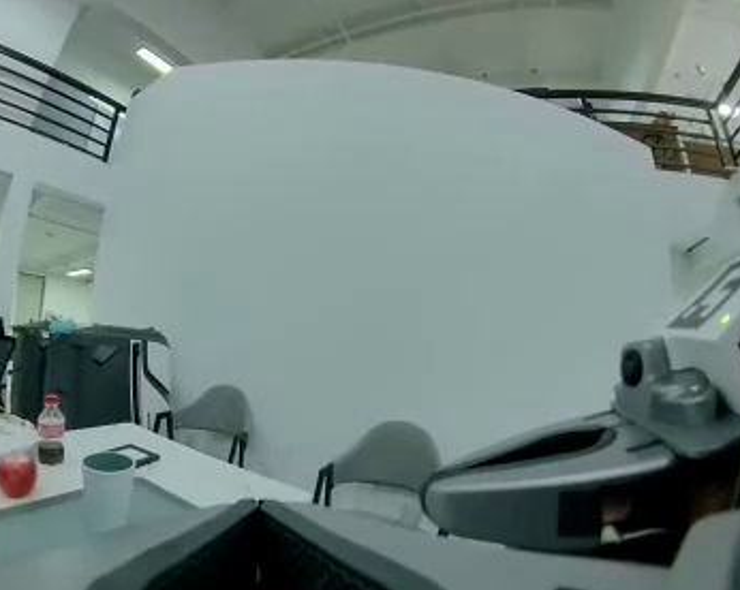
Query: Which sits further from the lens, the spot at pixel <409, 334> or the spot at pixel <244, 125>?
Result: spot at pixel <244, 125>
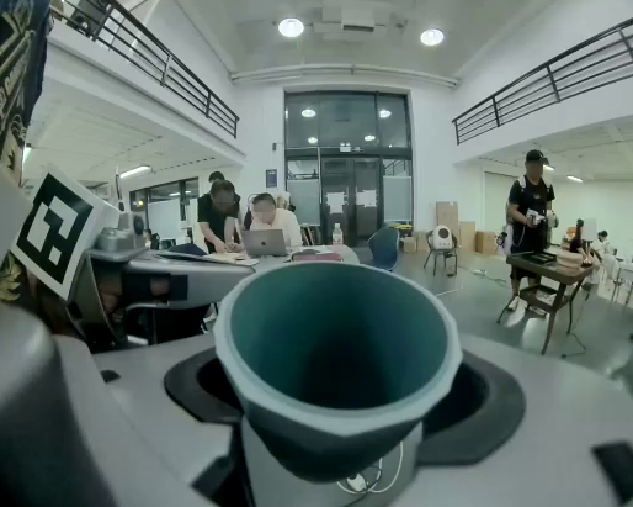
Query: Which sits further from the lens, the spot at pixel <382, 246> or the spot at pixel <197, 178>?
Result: spot at pixel <197, 178>
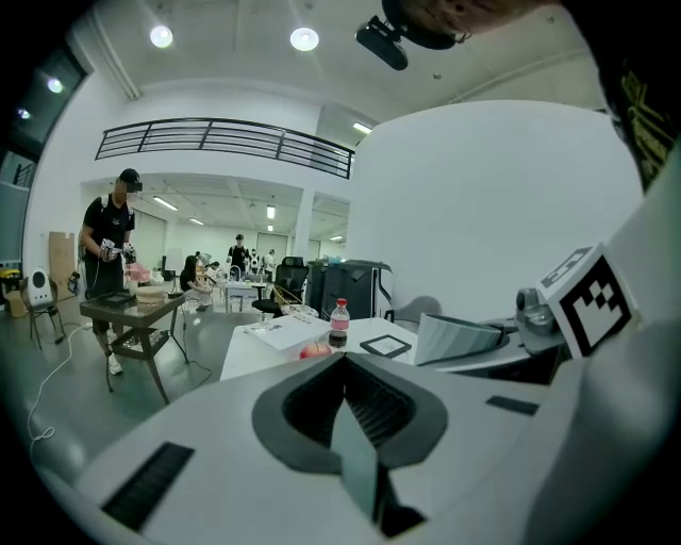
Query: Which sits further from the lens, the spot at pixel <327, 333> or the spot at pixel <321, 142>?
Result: spot at pixel <321, 142>
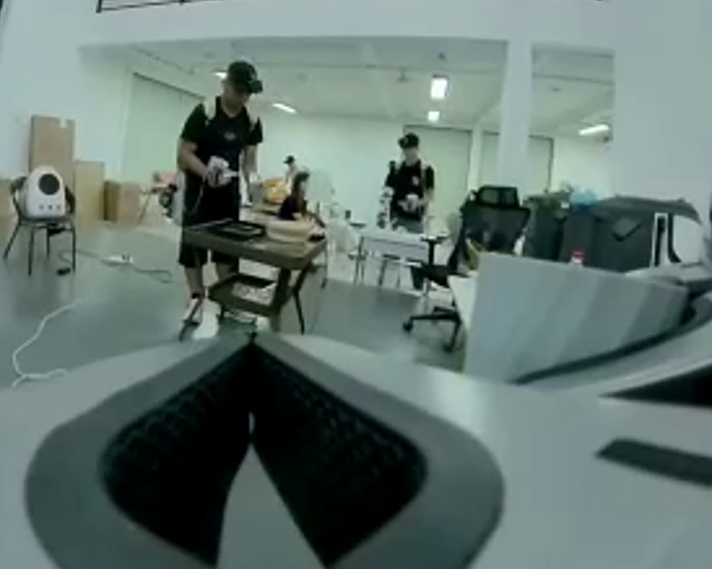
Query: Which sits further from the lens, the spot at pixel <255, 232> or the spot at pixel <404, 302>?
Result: spot at pixel <404, 302>
